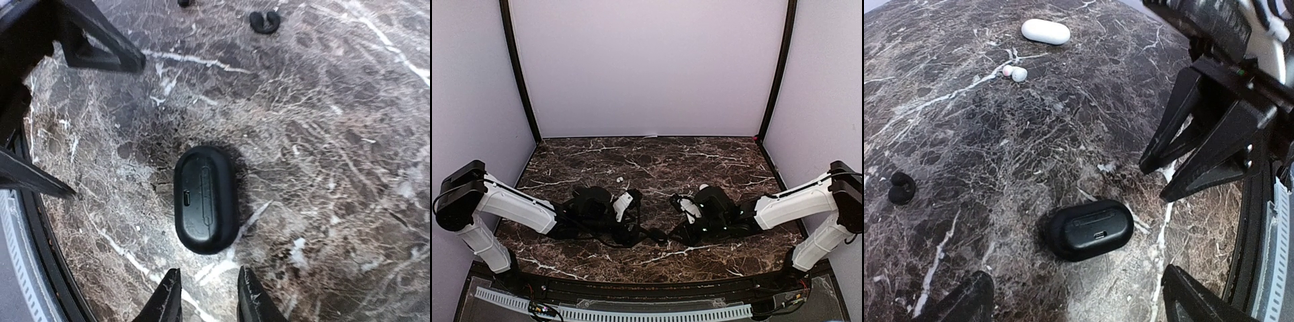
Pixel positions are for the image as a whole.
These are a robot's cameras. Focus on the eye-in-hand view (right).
**Question:** what correction lines the end effector up with the white earbud @ [1015, 72]? horizontal and vertical
(A) right 2.5 inches, up 3.2 inches (B) left 2.5 inches, up 3.2 inches (C) left 2.5 inches, down 3.2 inches (D) right 2.5 inches, down 3.2 inches
**Answer:** B

**Question:** What distance separates the black earbud @ [901, 188] from the camera?
(A) 2.7 inches (B) 1.4 inches (C) 5.5 inches (D) 0.7 inches
**Answer:** C

**Question:** How far must I push the gripper forward so the fingertips line up with the black charging case @ [1091, 229]?
(A) 1.1 inches (B) 9.1 inches (C) 2.2 inches (D) 4.5 inches
**Answer:** C

**Question:** the move, not forward, that aims the claw at the black earbud @ [901, 188]?
(A) left 5.2 inches, up 0.5 inches (B) right 5.2 inches, up 0.5 inches
**Answer:** A

